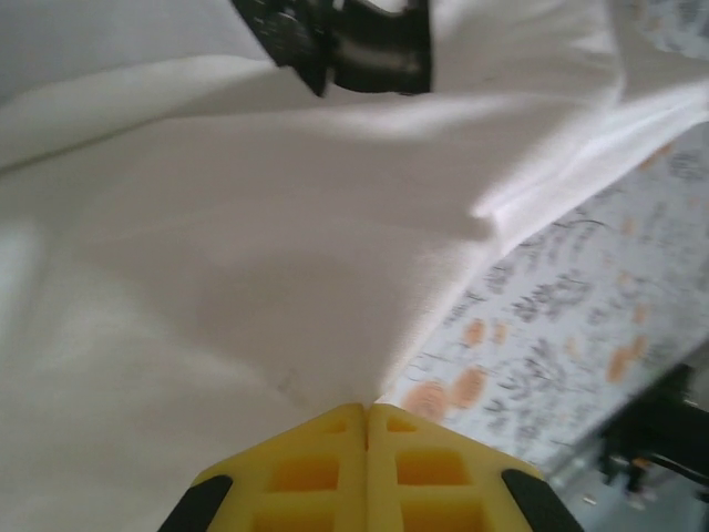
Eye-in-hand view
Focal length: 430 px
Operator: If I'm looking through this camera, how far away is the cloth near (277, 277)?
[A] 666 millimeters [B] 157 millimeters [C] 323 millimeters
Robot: [B] 157 millimeters
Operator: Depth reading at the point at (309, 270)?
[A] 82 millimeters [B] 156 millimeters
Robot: [B] 156 millimeters
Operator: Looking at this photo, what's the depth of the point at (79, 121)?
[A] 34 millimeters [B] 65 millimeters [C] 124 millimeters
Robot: [C] 124 millimeters
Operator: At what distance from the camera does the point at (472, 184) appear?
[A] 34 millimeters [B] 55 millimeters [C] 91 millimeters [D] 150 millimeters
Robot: [D] 150 millimeters
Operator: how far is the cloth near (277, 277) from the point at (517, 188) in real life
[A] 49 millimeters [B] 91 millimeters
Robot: [B] 91 millimeters
